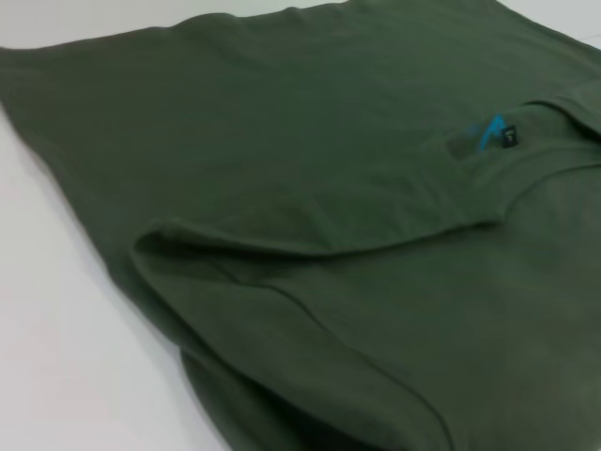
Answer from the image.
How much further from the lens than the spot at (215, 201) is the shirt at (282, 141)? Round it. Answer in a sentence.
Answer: The depth gap between the spot at (215, 201) and the farther shirt at (282, 141) is 5 centimeters.
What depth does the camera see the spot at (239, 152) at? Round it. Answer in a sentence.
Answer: Relative to the camera, the spot at (239, 152) sits at a depth of 35 centimeters.
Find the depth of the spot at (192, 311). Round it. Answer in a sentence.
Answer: The spot at (192, 311) lies at roughly 25 centimeters from the camera.
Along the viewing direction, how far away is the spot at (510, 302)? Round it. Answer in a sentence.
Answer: The camera sees the spot at (510, 302) at a depth of 29 centimeters.
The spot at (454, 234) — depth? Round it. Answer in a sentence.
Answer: The spot at (454, 234) has a depth from the camera of 32 centimeters.
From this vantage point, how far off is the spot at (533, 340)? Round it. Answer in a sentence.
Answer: The estimated depth of the spot at (533, 340) from the camera is 27 centimeters.
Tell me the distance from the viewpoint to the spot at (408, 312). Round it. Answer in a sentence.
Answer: The range from the camera to the spot at (408, 312) is 27 centimeters.
